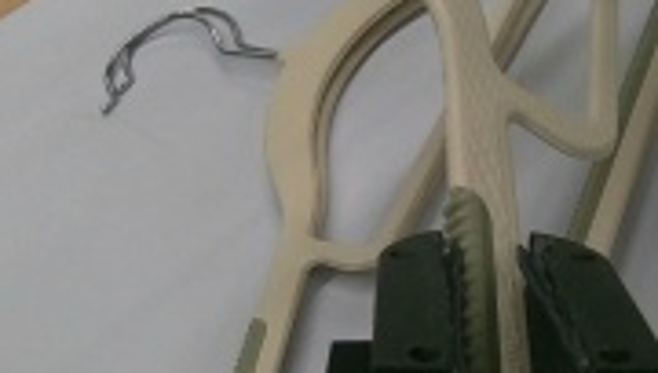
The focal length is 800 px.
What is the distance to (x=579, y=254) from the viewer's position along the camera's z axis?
94mm

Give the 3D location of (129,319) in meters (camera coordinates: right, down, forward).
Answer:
(-0.059, 0.041, 0.243)

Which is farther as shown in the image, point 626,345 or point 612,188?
point 612,188

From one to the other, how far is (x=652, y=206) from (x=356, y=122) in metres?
0.10

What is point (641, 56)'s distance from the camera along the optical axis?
25.0 centimetres

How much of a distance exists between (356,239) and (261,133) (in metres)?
0.06

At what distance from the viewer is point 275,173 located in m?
0.26

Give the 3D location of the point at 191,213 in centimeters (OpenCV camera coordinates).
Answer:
(-4.4, 1.0, 26.6)

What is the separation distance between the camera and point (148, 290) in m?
0.25

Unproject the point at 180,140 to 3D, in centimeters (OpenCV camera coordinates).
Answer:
(-5.1, -1.6, 29.1)

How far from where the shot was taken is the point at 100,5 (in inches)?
14.27

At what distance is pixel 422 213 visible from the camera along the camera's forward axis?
0.24 m

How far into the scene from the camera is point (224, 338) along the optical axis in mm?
229

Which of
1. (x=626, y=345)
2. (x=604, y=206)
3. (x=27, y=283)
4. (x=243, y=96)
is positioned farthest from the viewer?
(x=243, y=96)

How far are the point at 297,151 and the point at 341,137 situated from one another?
1.7cm

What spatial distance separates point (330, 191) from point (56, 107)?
0.425ft

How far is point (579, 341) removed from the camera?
3.09 inches

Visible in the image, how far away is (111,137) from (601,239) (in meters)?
0.18

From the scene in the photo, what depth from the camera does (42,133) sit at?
1.033 feet

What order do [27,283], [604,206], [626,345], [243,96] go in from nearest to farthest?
[626,345] < [604,206] < [27,283] < [243,96]

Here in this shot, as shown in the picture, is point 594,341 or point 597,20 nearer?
point 594,341

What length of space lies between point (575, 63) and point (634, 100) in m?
0.03
